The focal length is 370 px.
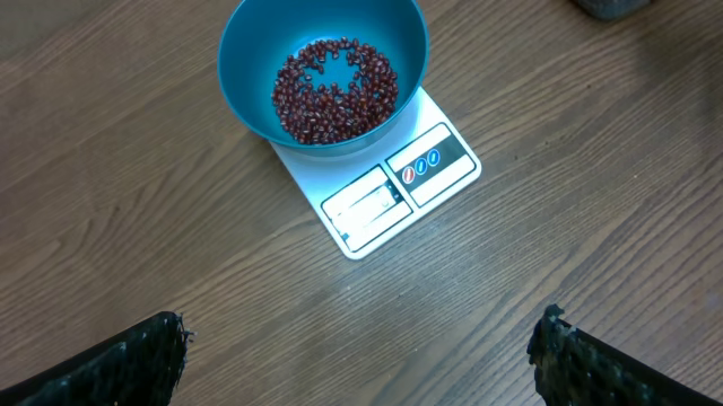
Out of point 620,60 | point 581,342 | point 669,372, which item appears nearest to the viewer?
point 581,342

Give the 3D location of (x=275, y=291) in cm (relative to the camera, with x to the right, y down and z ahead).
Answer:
(-8.4, 8.3, 34.9)

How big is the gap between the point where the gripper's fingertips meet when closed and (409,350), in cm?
25.3

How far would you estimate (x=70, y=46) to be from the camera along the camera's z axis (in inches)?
17.59

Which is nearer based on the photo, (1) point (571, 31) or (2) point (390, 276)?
(2) point (390, 276)

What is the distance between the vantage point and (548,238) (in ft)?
1.10

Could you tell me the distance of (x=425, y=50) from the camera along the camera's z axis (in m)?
0.28

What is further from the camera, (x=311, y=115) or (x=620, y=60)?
(x=620, y=60)

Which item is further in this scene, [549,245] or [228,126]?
[228,126]

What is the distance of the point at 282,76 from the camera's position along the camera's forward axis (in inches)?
13.84

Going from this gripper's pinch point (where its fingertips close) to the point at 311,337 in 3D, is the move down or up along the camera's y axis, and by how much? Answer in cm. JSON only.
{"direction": "down", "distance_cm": 8.9}

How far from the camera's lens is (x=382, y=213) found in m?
0.34

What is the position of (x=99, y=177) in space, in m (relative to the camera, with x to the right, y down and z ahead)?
(-0.287, -0.029, 0.397)

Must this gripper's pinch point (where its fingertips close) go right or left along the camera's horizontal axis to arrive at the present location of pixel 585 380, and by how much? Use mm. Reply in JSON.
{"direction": "right", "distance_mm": 48}

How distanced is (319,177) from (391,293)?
12.8 centimetres

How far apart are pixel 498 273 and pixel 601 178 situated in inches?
5.31

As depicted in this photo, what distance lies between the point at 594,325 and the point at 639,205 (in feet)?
0.39

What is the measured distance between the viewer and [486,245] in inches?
13.39

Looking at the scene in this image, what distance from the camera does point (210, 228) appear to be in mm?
370

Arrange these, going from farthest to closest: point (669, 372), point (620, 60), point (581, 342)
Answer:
point (620, 60), point (669, 372), point (581, 342)

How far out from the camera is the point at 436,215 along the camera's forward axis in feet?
1.15

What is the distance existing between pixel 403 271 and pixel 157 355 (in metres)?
0.27

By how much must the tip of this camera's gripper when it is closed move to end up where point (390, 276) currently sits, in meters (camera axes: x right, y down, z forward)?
(0.026, 0.034, 0.247)

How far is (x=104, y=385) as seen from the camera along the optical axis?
6.8cm

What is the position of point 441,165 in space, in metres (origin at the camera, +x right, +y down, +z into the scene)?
(0.073, -0.036, 0.344)

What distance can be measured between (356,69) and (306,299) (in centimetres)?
22.3

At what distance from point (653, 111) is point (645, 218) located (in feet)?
0.36
